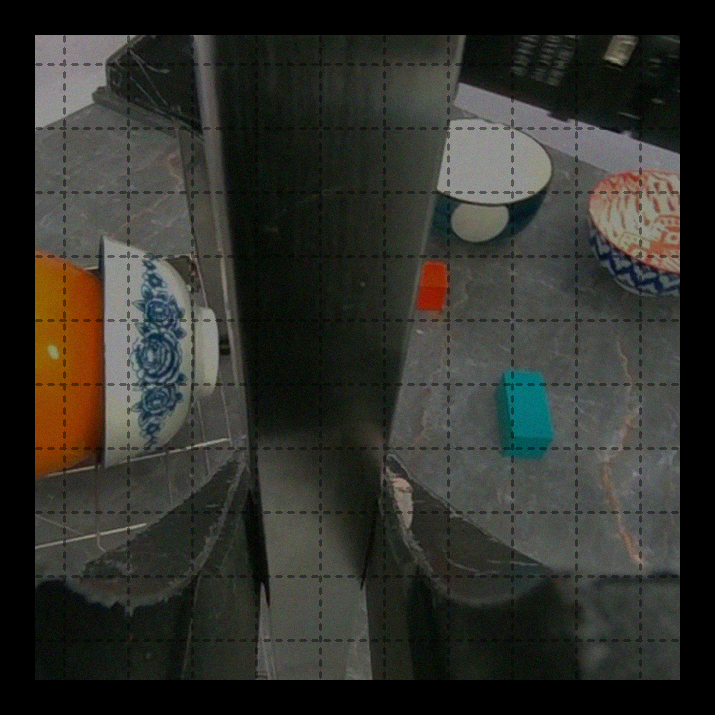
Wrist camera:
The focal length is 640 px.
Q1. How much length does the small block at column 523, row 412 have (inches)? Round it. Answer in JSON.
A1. {"result_in": 2}

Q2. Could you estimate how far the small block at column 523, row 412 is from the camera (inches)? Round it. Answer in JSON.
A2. {"result_in": 15}

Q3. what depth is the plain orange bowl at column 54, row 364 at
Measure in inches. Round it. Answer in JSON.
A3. {"result_in": 11}

